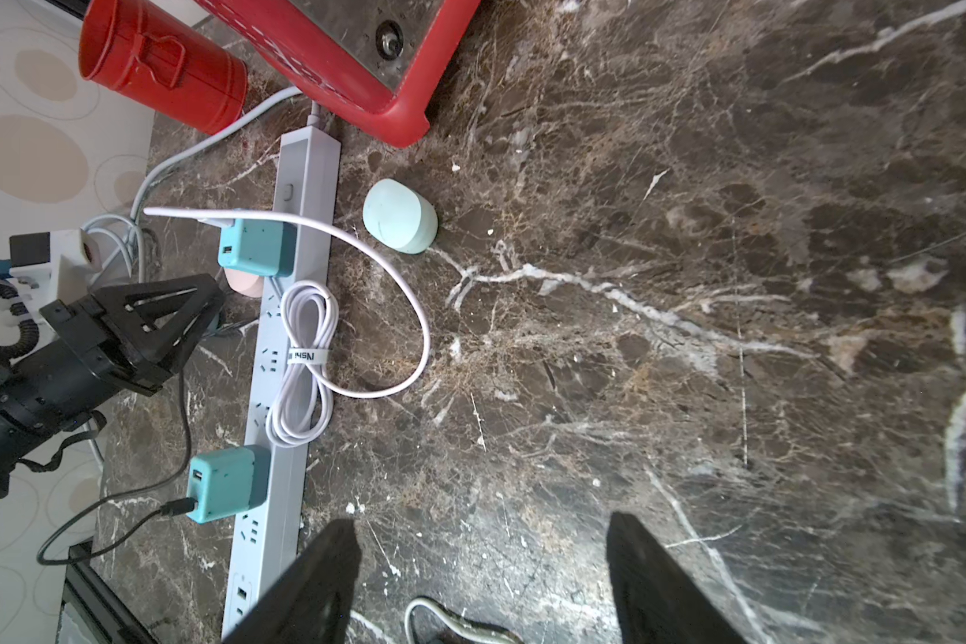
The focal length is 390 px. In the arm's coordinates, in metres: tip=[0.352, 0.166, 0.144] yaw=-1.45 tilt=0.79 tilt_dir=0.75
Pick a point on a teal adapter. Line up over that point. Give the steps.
Teal adapter: at (227, 483)
Going straight down, the gripper lands at: (610, 453)
Error right in the image ≈ -0.253 m
Error up in the image ≈ -0.035 m
Image right, in the arm's axes = (cos(yaw), sin(yaw)) = (cos(-1.45), sin(-1.45)) = (0.121, -0.993)
Image up, in the arm's axes = (-sin(yaw), cos(yaw)) = (0.993, 0.121)
Move = error right × image right + error up × image up = -0.253 × (0.121, -0.993) + (-0.035) × (0.993, 0.121) = (-0.065, 0.247) m
Target = tip + move = (0.352, 0.166) + (-0.065, 0.247) = (0.287, 0.413) m
Distance to move = √((-0.065)² + 0.247²) = 0.255 m
Lined up before moving (within 0.02 m)? 0.255 ≥ 0.02, so no
